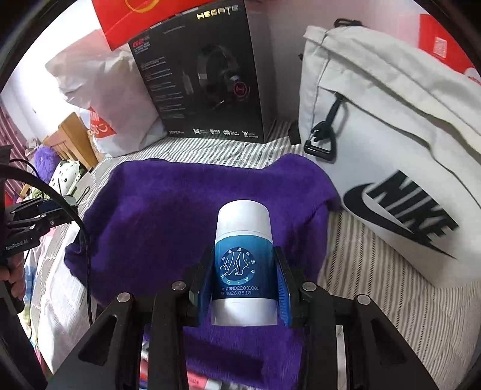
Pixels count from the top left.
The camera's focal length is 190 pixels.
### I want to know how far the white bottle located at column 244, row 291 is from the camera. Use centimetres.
8.3 centimetres

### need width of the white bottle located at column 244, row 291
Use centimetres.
3.2 centimetres

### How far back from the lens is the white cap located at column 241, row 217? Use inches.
4.1 inches

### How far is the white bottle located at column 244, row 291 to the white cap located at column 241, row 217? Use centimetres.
4.1 centimetres

